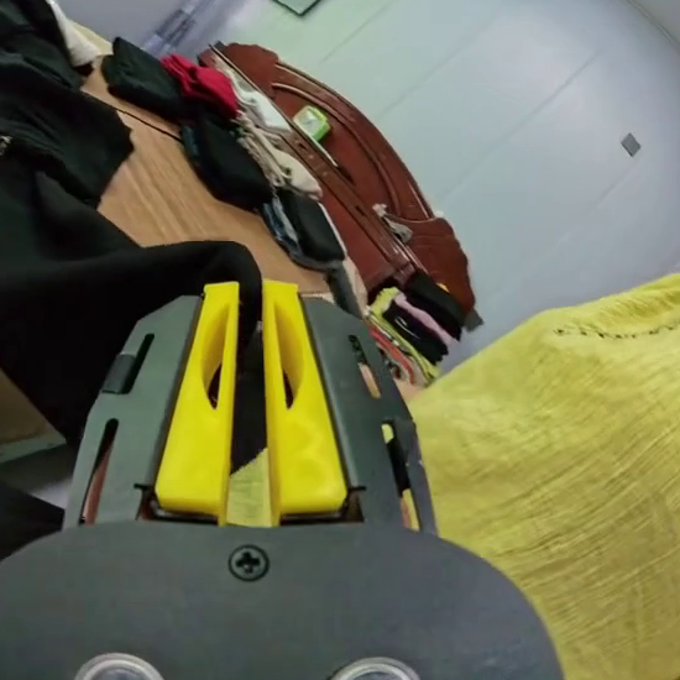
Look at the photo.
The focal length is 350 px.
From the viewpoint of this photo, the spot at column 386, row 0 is 1.920 meters away.
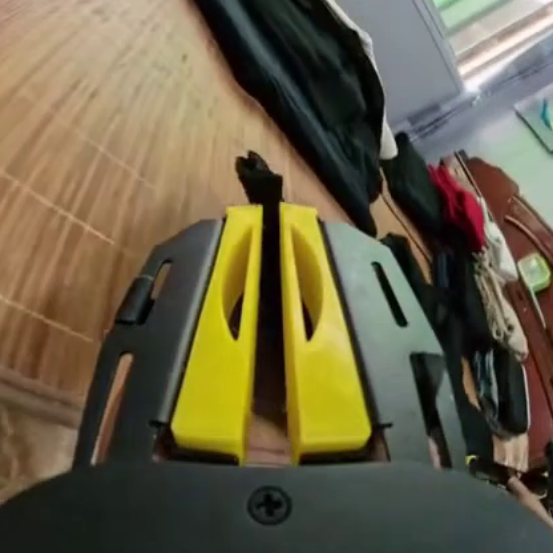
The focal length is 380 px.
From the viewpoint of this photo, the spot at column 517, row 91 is 2.832 meters away.
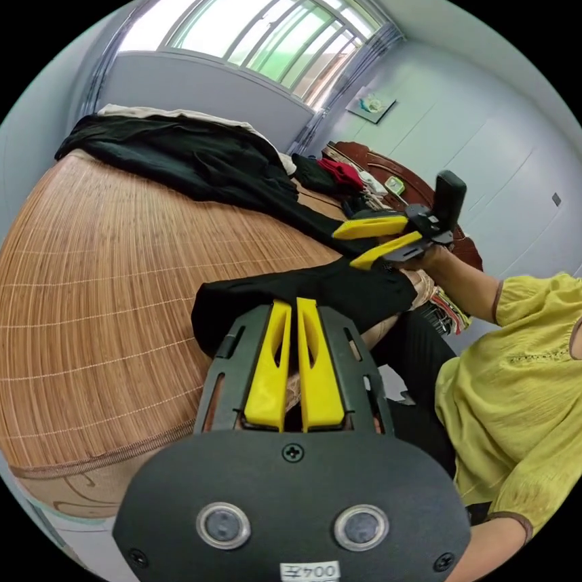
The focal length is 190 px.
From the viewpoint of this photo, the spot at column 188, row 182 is 0.553 meters away.
